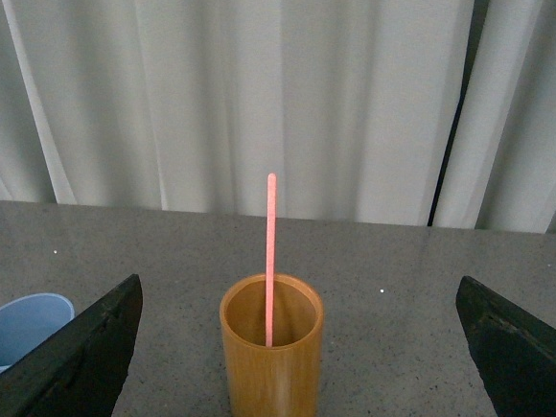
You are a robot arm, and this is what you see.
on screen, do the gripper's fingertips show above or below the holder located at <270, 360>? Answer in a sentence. The gripper's fingertips appear above the holder located at <270, 360> in the picture.
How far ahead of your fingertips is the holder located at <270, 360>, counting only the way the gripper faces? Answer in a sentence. Along the tool axis, the holder located at <270, 360> sits beyond the tool tip by 3.8in.
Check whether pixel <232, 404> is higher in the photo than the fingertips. No.
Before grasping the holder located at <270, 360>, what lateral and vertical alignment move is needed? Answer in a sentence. Getting the TCP in line with the holder located at <270, 360> takes 0.1in left and 6.2in down.
